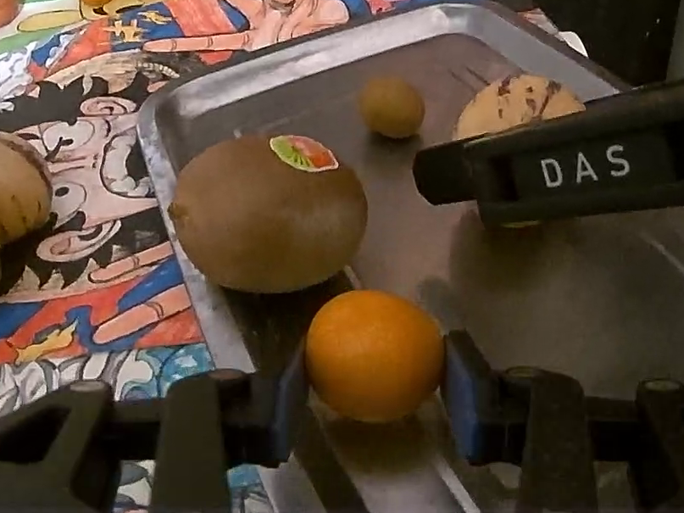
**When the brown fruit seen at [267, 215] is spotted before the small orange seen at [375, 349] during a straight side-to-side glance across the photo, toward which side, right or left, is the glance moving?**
right

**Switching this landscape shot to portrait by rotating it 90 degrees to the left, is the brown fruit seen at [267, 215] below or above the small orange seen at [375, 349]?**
below

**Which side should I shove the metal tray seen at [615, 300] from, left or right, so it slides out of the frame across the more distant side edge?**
right

